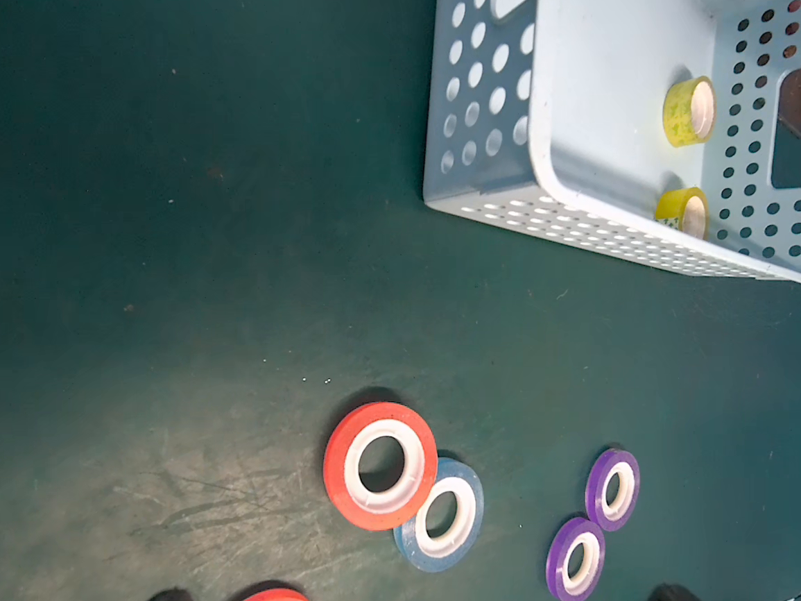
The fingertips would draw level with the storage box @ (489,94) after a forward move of 5.1 in.
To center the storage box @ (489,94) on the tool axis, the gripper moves 0.9 in to the right and 3.1 in up.
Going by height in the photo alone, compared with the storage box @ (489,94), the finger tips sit lower.
